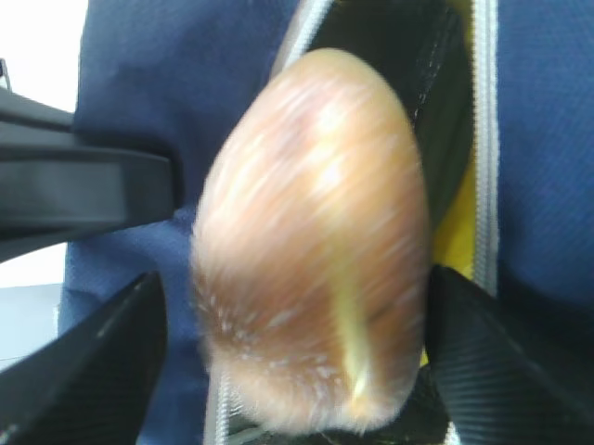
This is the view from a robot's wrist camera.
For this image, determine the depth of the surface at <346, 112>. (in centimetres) Depth: 9.8 centimetres.
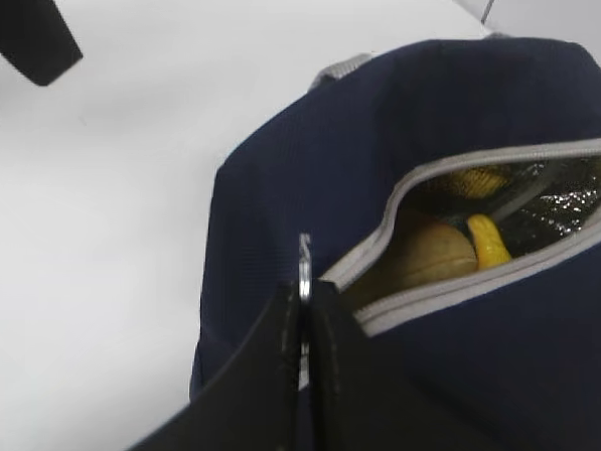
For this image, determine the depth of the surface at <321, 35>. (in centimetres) Depth: 55.4 centimetres.
